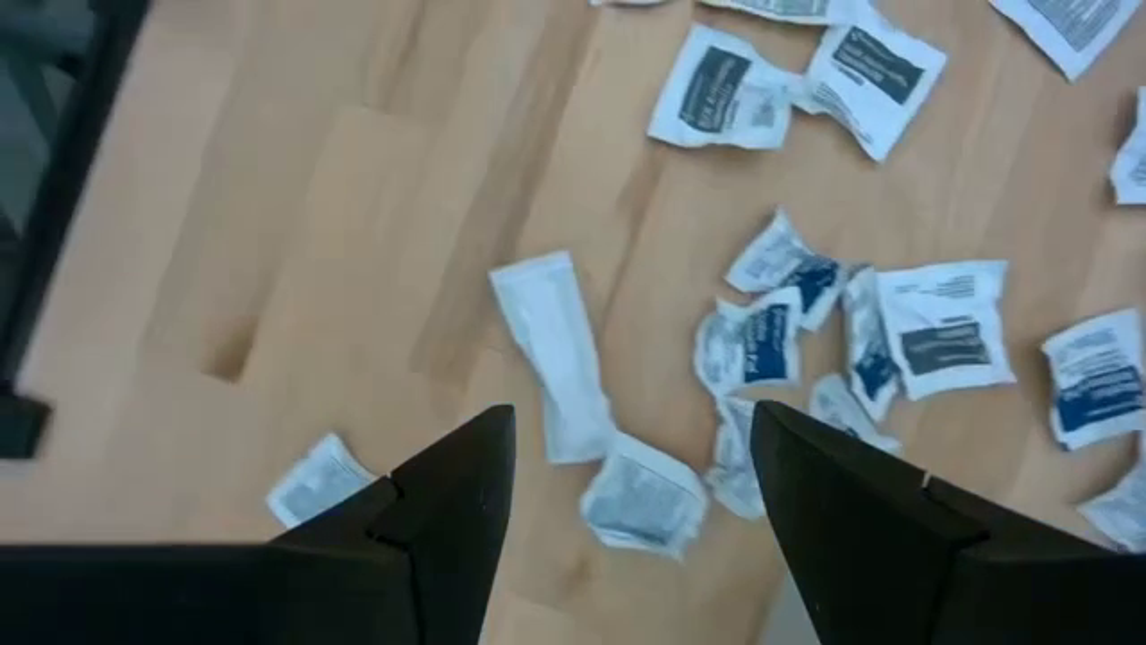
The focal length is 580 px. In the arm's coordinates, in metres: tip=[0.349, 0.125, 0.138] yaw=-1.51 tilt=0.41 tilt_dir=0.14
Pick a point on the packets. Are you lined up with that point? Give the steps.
Packets: at (770, 341)
Spot straight below the gripper: (611, 385)
Offset right in the picture ≈ 0.066 m
Offset up in the picture ≈ 0.019 m
Picture right, in the arm's axes = (cos(yaw), sin(yaw)) = (cos(-1.51), sin(-1.51)) = (0.061, -0.998)
Picture up, in the arm's axes = (-sin(yaw), cos(yaw)) = (0.998, 0.061)
Move = offset right × picture right + offset up × picture up = 0.066 × (0.061, -0.998) + 0.019 × (0.998, 0.061) = (0.023, -0.065) m
New position = tip + move = (0.349, 0.125) + (0.023, -0.065) = (0.372, 0.060) m
Distance to move = √(0.023² + (-0.065)²) = 0.069 m
Lined up (within 0.02 m)? 0.069 ≥ 0.02, so no
